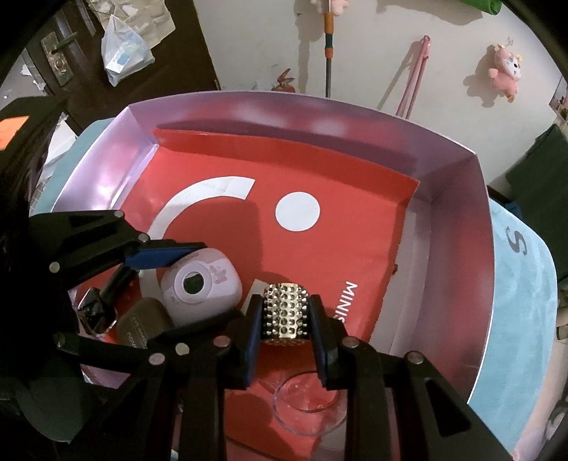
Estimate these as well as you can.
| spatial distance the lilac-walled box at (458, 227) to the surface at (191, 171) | 21.8 cm |
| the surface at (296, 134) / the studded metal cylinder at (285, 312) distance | 12.0 cm |
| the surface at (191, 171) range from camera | 18.3 cm |
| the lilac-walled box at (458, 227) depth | 10.2 cm |
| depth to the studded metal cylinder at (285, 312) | 10.9 cm |
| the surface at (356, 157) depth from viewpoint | 13.3 cm |
